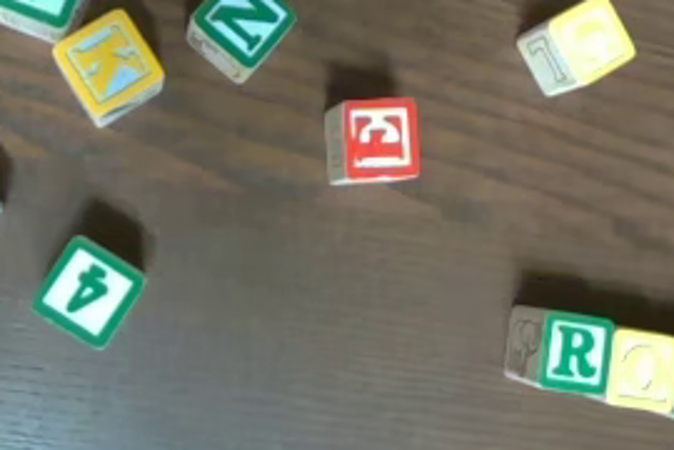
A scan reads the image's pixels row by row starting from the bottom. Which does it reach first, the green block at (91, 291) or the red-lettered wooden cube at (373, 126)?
The green block.

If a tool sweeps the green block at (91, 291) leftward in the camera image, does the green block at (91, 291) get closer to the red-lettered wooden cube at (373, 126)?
No.

